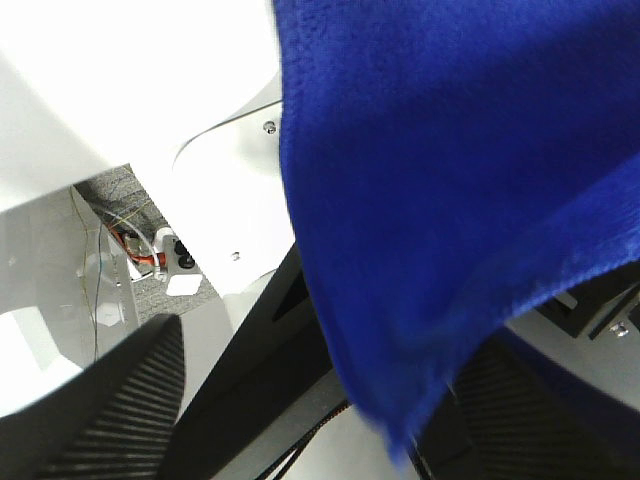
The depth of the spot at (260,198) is 39 cm.
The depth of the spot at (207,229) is 40 cm.
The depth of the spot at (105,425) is 8 cm.
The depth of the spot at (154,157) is 33 cm.
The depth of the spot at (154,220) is 112 cm.
